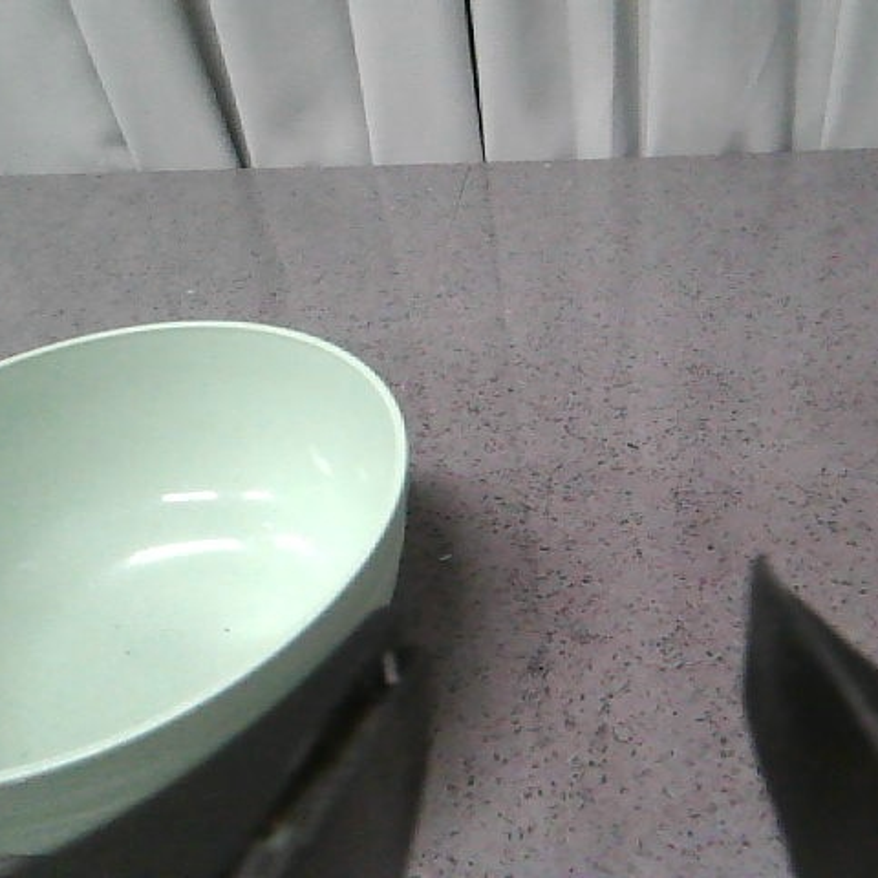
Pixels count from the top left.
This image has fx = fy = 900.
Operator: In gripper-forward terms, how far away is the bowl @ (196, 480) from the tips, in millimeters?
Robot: 246 millimeters.
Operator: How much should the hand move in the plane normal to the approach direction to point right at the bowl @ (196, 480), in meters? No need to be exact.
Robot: Left: 0.16 meters, down: 0.09 meters.
